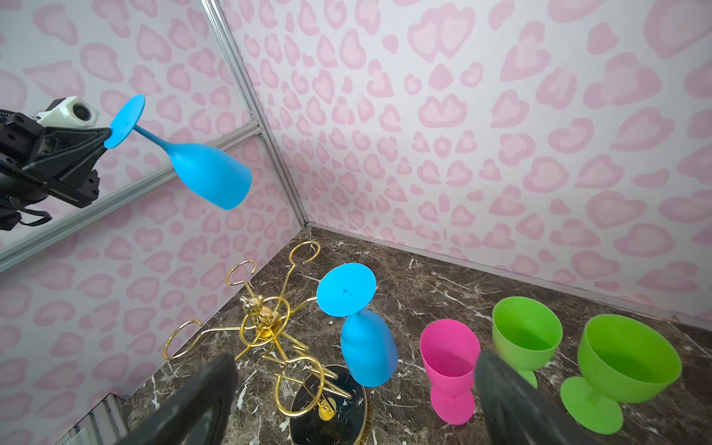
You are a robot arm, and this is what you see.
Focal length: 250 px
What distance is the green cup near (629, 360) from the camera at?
Around 34 cm
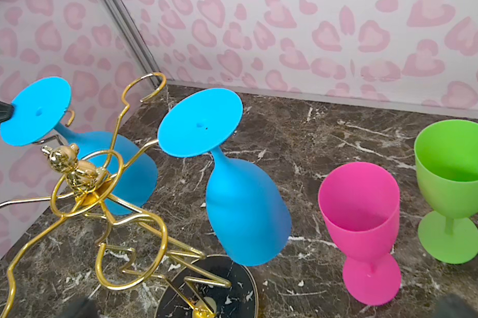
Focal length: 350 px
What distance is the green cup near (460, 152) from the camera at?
Around 40 cm
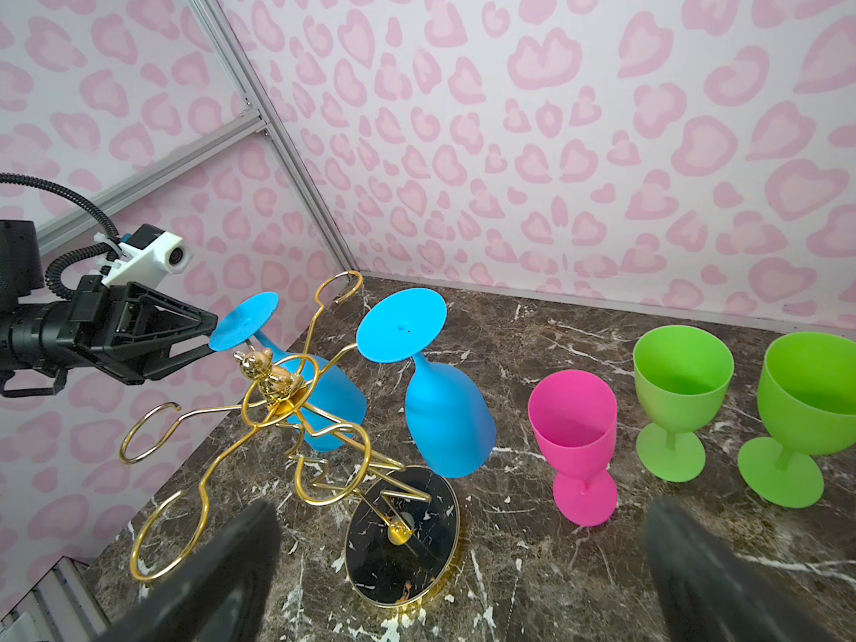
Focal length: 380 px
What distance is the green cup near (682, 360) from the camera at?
Around 40 cm
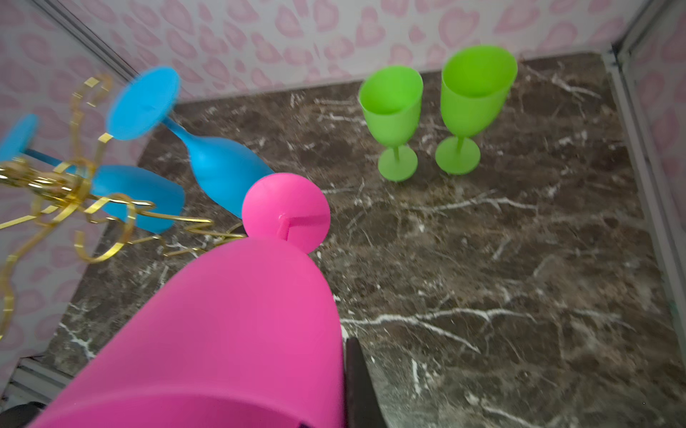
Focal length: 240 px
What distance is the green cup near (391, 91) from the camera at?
Around 36 cm
